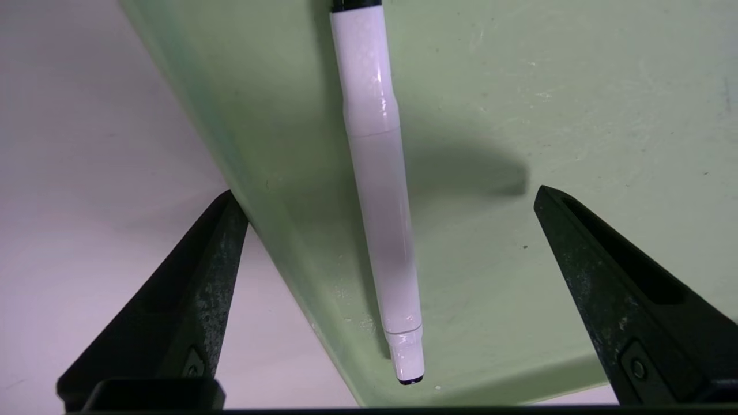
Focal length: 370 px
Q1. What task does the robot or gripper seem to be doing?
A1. It seems to be picking up a marker from a tray or placing it there.

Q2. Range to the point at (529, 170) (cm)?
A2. About 13.2 centimetres

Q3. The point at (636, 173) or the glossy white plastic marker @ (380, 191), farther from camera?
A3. The point at (636, 173)

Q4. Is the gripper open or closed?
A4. It is open.

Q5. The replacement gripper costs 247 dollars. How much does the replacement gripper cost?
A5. 247 dollars

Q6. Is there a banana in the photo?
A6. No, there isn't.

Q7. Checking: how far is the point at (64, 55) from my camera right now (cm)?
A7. About 10.4 centimetres

